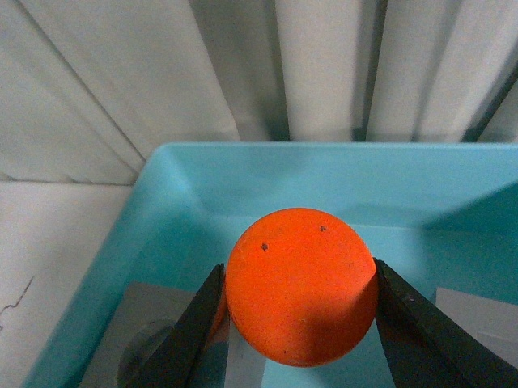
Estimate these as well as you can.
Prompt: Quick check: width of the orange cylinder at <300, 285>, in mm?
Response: 43 mm

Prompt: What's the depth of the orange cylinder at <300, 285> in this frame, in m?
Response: 0.086 m

